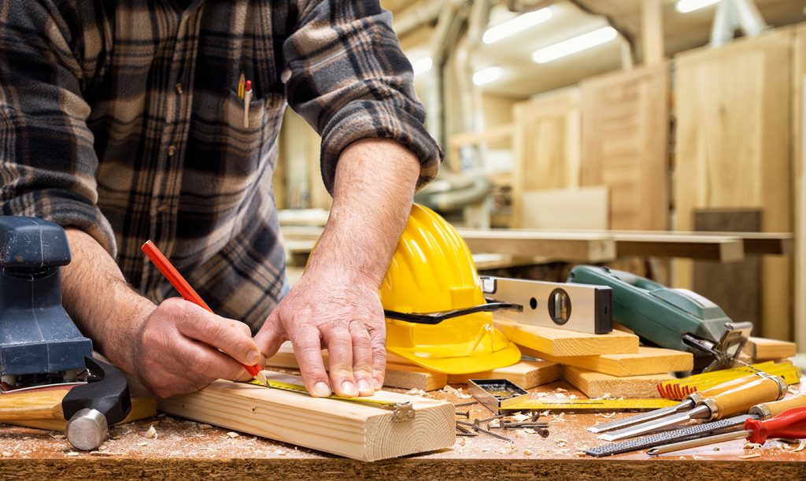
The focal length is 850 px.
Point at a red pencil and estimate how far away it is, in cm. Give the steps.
Pixel: (187, 290)
Endpoints: (145, 244), (264, 381)
Size in the image = sqrt((264 - 145)^2 + (381 - 244)^2) = 181 px
Real size: about 17.6 cm
Distance from the camera = focal length * real size / size in the image = 850 * 17.6 / 181 = 82.7 cm
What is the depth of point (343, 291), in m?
0.883
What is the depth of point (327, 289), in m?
0.879
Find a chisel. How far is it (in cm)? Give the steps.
Pixel: (711, 408)
Endpoints: (599, 438), (785, 383)
Size in the image = sqrt((785 - 599)^2 + (438 - 383)^2) = 194 px
Real size: about 18.5 cm
Distance from the camera = focal length * real size / size in the image = 850 * 18.5 / 194 = 81.1 cm
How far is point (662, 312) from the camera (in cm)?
98.8
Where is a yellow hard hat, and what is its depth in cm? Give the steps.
Pixel: (440, 290)
Endpoints: (412, 205), (469, 371)
Size in the image = sqrt((469 - 412)^2 + (371 - 205)^2) = 176 px
Real size: about 20.3 cm
Distance from the camera = focal length * real size / size in the image = 850 * 20.3 / 176 = 98.0 cm
